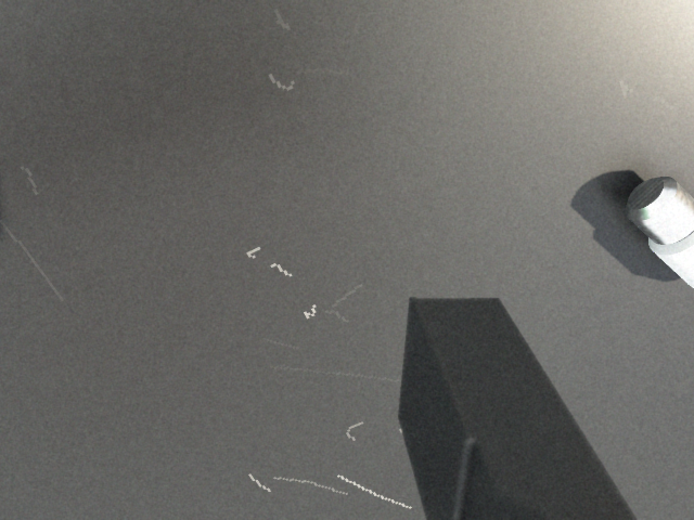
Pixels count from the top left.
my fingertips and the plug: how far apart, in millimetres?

135

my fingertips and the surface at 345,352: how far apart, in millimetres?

111

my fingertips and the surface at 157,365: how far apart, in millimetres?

110

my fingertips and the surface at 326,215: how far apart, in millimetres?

94

